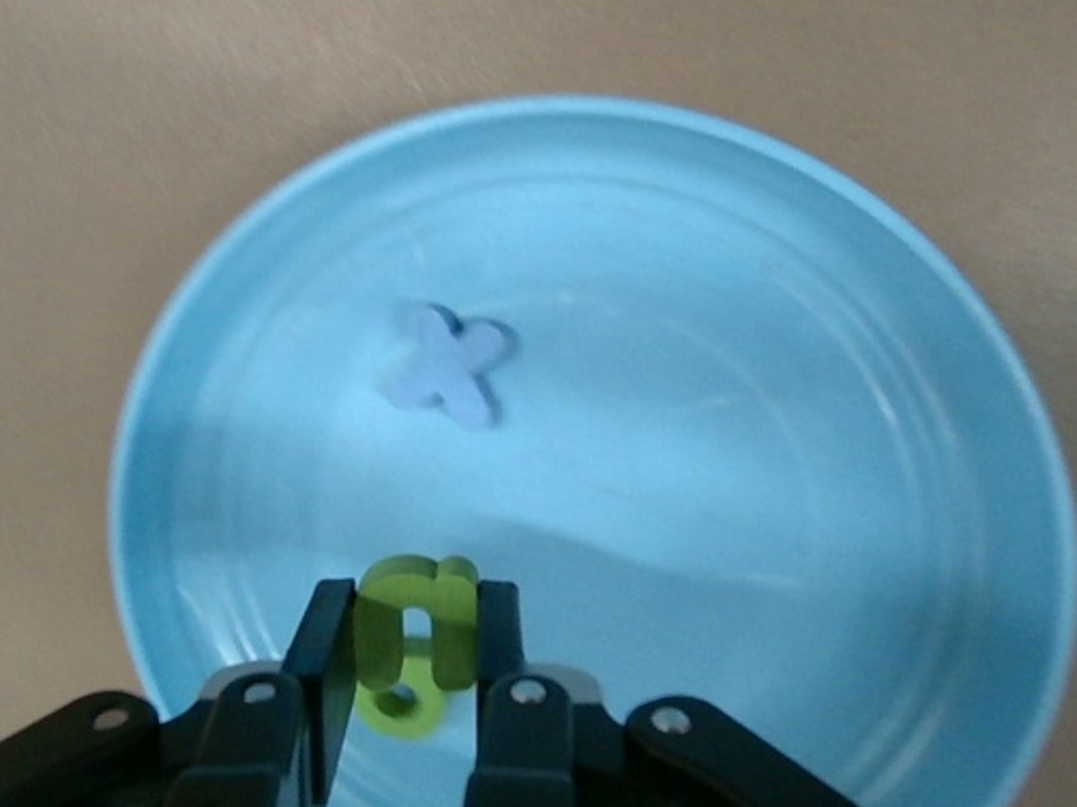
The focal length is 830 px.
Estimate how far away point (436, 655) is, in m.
0.151
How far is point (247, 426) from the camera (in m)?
0.198
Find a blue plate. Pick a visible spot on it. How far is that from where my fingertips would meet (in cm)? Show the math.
Where the fingertips would meet: at (413, 660), depth ~ 16.4 cm
Blue plate: at (766, 486), depth ~ 18.5 cm
Ahead = object depth - fingertip depth = 18.5 - 16.4 = 2.1 cm
Right of the fingertips ~ 7.7 cm
Down from the fingertips ~ -3.1 cm
Total distance = sqrt(ahead**2 + right**2 + down**2) = sqrt(2.1**2 + 7.7**2 + (-3.1)**2) = 8.6 cm
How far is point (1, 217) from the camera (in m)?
0.208
